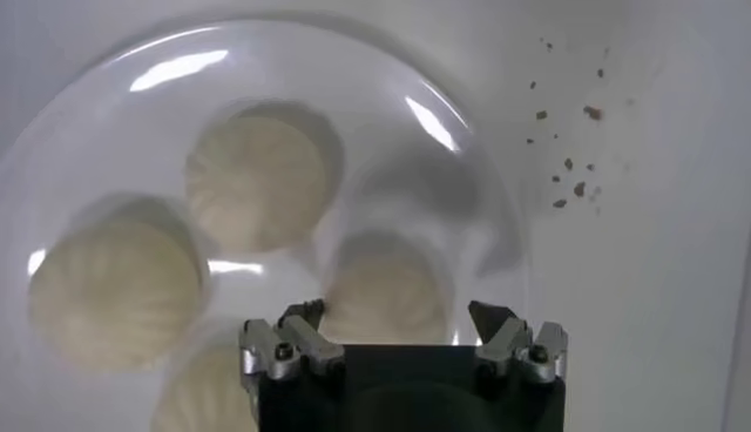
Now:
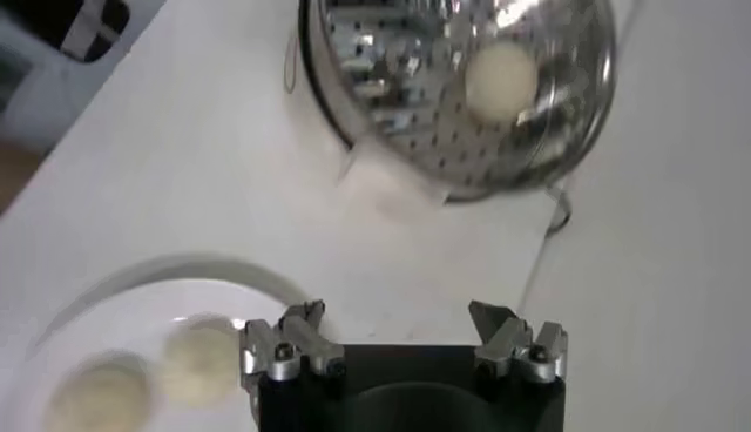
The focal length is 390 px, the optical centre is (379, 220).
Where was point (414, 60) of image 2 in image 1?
out of view
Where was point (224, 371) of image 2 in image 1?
[303, 193]
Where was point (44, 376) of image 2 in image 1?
[24, 250]
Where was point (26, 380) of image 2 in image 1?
[1, 261]
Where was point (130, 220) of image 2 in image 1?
out of view
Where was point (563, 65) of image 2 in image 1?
out of view
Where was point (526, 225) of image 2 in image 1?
out of view
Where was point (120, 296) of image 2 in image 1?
[80, 96]
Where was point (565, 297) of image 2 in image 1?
out of view
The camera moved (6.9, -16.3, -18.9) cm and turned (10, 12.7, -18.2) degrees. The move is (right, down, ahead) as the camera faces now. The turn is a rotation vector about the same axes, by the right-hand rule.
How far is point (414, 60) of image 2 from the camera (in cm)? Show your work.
Same point in image 1: out of view, so can't triangulate
Estimated depth ≈ 36.8 cm
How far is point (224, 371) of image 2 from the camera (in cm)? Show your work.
Same point in image 1: (303, 193)
Lens distortion: small
Without the rotation = (303, 193) rotated by (-10, -12.7, 18.2) degrees = (212, 223)
Parallax in y = 223 - 371 = -148 px
Pixels from centre = 223 - 220 = 3 px
Depth = (focal length × move down - pixels from centre × move ahead) / parallax = (390 × (-16.3) - 3 × (-18.9)) / (-148) = (-6357 - (-56.7)) / (-148) = -6300.3 / (-148) = 42.6 cm
